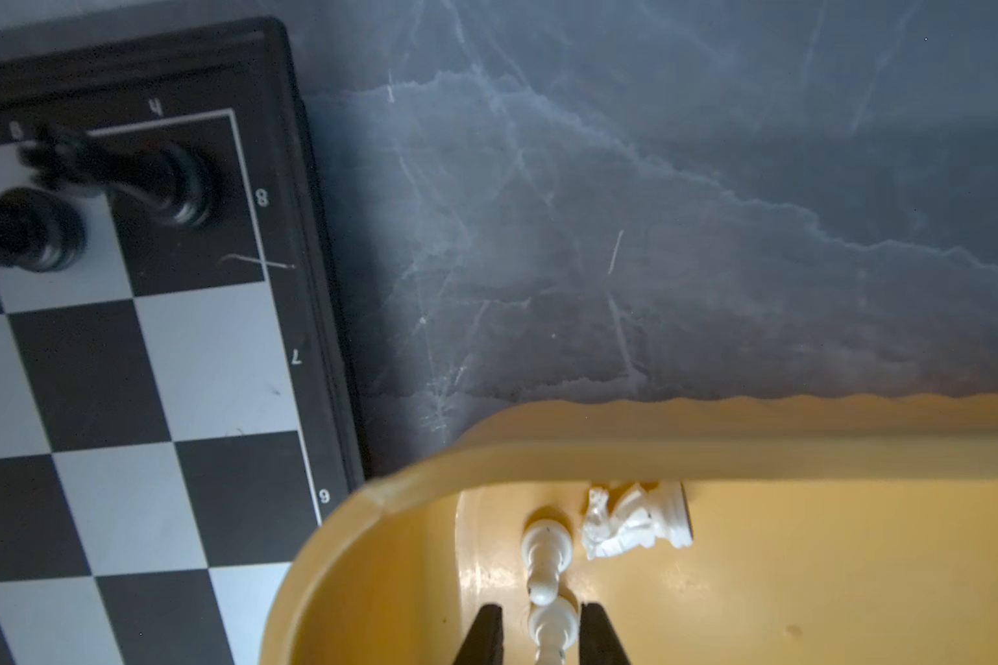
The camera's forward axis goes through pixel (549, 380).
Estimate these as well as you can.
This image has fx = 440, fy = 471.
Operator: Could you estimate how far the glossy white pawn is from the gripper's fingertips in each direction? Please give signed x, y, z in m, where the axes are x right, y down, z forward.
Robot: (0.004, 0.020, 0.031)
